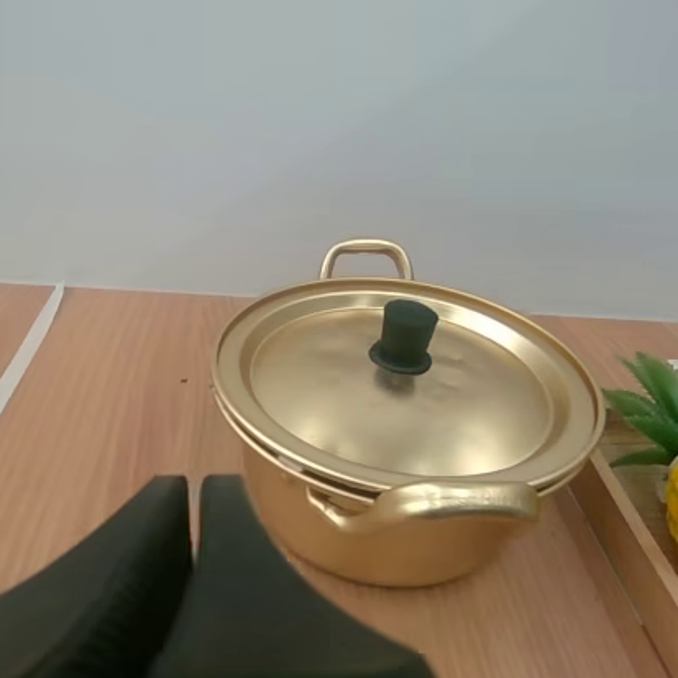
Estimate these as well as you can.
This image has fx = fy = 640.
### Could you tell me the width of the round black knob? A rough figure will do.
2 cm

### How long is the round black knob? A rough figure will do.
3 cm

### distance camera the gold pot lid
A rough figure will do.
28 cm

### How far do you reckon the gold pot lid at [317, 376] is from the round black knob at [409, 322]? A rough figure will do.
5 cm

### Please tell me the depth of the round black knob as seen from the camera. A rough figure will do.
27 cm

